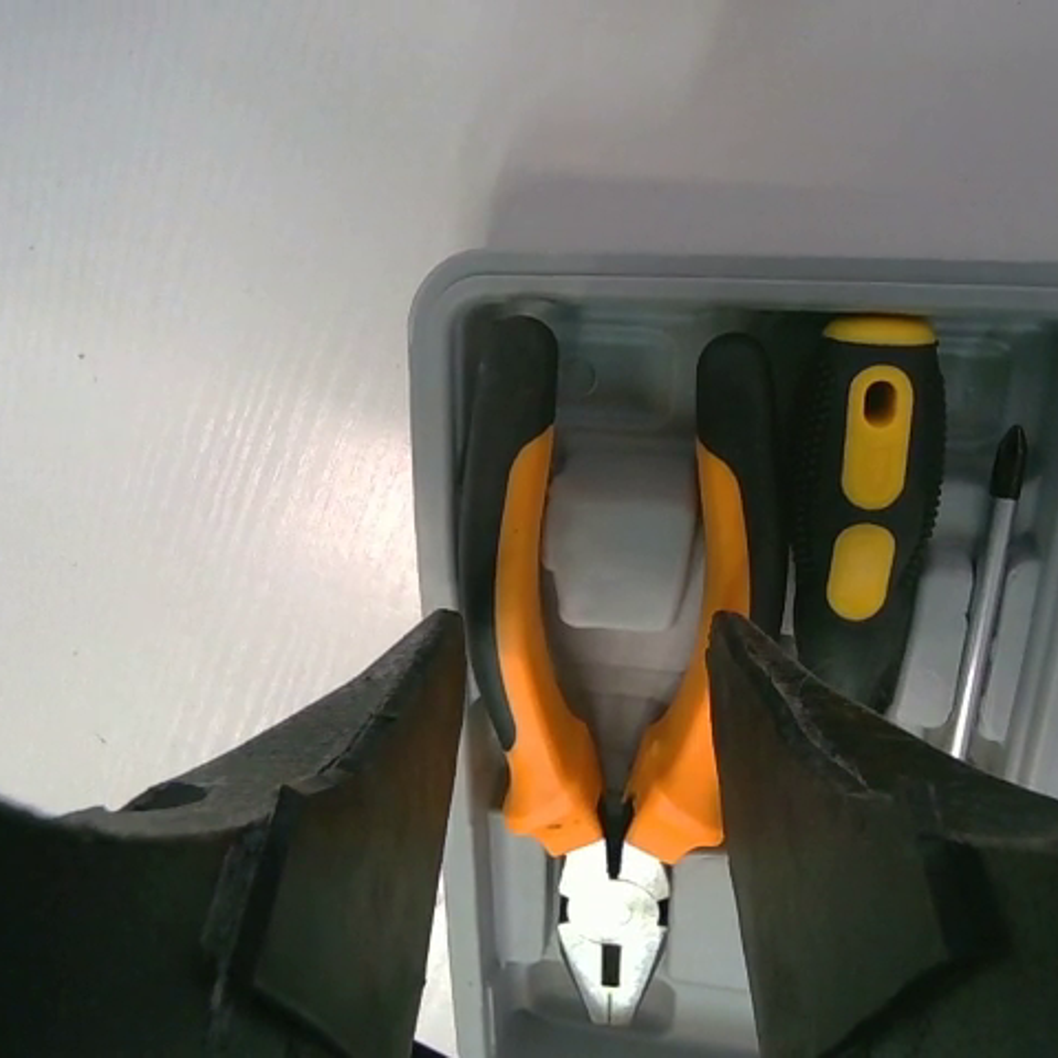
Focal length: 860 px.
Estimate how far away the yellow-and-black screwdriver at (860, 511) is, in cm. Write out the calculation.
True span ~ 2.3 cm
Edge pixels: (794, 506), (935, 517)
Apparent span = sqrt((935 - 794)**2 + (517 - 506)**2) = 141 px
Depth = focal length * true span / apparent span = 860 * 2.3 / 141 = 14.0 cm
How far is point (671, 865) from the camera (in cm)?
18.4
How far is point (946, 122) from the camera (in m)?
0.143
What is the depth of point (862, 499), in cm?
13.8
